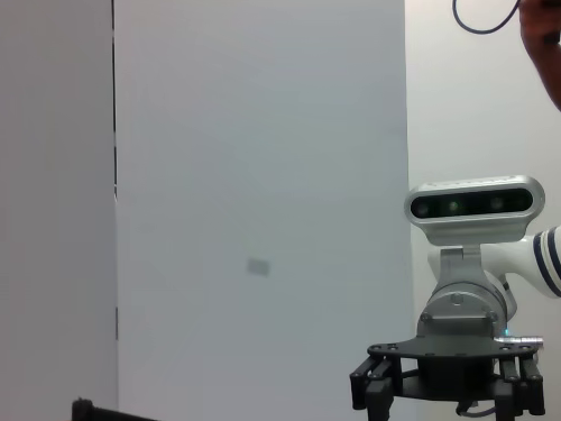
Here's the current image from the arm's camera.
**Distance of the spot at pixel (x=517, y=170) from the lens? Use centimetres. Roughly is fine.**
187 centimetres.

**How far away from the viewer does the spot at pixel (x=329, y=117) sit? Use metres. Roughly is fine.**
0.82 metres.

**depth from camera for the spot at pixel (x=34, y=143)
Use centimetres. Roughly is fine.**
69 centimetres.

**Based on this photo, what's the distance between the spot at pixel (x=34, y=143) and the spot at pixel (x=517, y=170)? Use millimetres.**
1474 millimetres.

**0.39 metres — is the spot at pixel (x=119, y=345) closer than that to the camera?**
No.

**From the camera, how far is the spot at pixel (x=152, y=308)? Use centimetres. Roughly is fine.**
86 centimetres.

